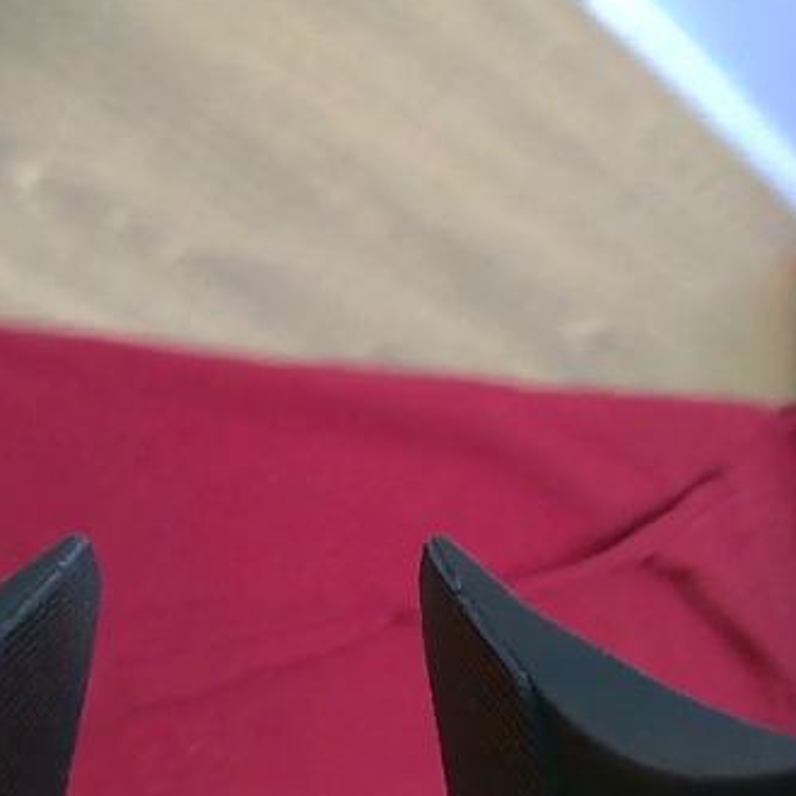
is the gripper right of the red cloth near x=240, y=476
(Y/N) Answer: Y
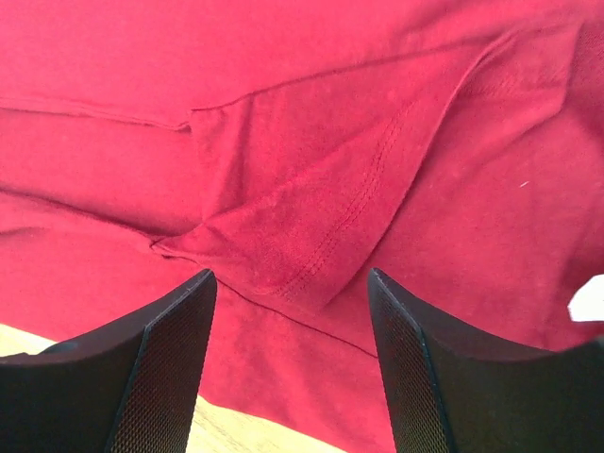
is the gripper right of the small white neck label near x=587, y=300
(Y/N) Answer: N
